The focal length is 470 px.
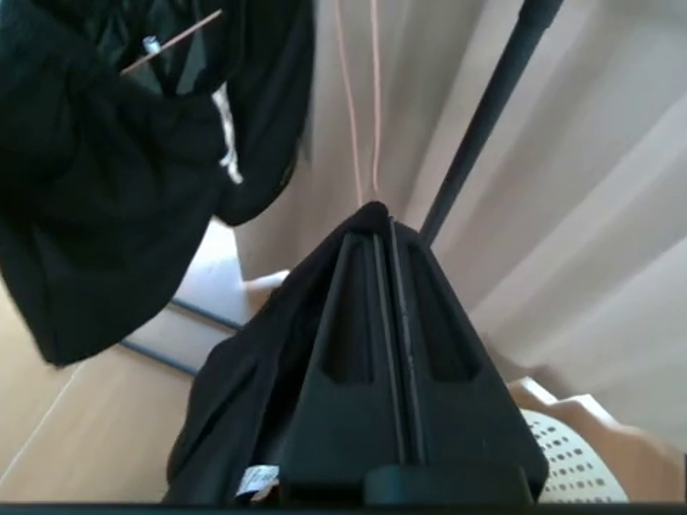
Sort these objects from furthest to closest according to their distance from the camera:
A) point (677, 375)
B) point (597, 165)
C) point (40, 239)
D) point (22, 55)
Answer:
point (677, 375) → point (597, 165) → point (40, 239) → point (22, 55)

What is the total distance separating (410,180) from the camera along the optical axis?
83.3 centimetres

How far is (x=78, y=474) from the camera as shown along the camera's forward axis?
1071mm

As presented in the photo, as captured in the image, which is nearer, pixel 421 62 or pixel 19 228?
pixel 19 228

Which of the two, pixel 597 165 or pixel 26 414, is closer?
pixel 597 165

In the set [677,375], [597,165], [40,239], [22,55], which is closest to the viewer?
[22,55]

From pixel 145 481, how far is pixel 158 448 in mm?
76

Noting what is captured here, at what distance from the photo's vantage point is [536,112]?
626mm

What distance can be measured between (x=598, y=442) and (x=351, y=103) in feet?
3.816

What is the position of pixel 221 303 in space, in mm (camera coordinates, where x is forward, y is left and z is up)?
(1332, 353, -134)

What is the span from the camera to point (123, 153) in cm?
46.6

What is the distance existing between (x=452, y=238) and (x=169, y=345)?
2.688ft

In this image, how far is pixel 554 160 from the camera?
66.6 cm

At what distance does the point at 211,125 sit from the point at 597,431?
4.326ft

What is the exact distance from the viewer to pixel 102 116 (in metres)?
0.440

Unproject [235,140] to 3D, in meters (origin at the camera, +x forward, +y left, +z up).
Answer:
(0.629, 0.147, 0.160)

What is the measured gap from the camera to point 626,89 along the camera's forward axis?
54.0 centimetres

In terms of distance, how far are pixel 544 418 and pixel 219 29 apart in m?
0.937

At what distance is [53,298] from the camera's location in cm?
51.4

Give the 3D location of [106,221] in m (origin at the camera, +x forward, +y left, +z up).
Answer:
(0.485, 0.250, 0.039)

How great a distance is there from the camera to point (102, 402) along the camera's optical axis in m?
1.157

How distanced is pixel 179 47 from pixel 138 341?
96.5 centimetres

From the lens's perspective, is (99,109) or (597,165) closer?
(99,109)
